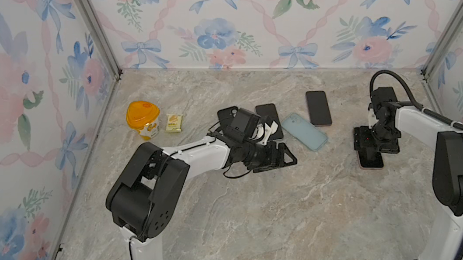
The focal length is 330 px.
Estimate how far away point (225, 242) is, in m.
0.845
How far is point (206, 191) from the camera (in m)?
0.937
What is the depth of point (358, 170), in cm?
97.7
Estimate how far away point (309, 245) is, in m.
0.843
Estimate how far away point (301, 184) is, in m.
0.948
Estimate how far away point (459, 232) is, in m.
0.580
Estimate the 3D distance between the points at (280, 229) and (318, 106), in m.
0.444
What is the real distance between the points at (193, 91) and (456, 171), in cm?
85.5
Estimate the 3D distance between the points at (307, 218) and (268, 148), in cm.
23.0
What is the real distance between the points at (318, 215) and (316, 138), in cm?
25.4
